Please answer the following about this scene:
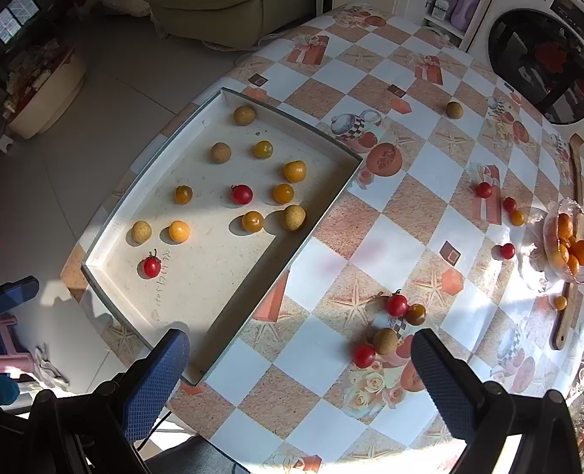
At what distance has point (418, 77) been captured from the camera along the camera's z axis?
1.105ft

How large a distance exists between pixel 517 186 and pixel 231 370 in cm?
45.4

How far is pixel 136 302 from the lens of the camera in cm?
26.6

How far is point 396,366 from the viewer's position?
23.5cm

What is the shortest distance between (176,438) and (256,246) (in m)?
0.910

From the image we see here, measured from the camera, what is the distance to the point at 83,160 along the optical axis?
1.052 m

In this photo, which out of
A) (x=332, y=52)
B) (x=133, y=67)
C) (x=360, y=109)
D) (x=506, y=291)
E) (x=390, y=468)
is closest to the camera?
(x=390, y=468)

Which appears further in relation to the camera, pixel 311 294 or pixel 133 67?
pixel 133 67

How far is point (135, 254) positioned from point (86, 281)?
0.101m

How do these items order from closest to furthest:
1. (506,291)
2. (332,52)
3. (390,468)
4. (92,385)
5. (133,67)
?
(390,468) → (506,291) → (332,52) → (92,385) → (133,67)

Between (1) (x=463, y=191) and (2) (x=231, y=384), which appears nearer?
(2) (x=231, y=384)

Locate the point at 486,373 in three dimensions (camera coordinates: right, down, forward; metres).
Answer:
(0.233, 0.159, 0.219)

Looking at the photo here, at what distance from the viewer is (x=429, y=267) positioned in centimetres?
26.0

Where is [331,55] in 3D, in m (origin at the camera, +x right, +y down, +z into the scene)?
(0.061, -0.299, 0.355)

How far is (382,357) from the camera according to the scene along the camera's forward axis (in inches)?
9.43

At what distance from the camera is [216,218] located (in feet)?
0.935

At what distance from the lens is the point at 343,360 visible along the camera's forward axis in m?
0.242

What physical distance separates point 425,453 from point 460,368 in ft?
0.859

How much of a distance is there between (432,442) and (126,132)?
151.6 cm

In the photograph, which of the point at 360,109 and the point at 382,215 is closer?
the point at 382,215

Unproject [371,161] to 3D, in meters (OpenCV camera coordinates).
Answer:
(0.094, -0.092, 0.298)

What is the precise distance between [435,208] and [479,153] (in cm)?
13.4

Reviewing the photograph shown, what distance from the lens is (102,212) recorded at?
30.2 centimetres
